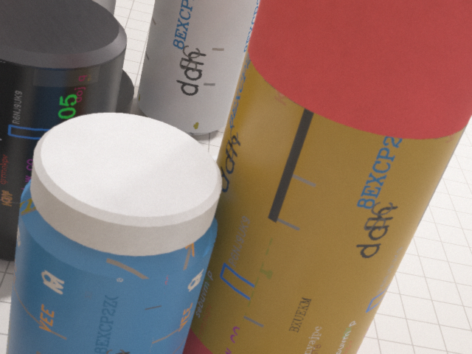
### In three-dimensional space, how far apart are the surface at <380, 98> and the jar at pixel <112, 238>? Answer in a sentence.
Taking depth into account, the surface at <380, 98> and the jar at pixel <112, 238> are 8.5 cm apart.

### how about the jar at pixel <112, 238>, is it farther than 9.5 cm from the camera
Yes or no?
Yes

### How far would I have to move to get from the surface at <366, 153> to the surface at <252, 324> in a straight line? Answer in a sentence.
The surface at <366, 153> and the surface at <252, 324> are 8.1 cm apart.

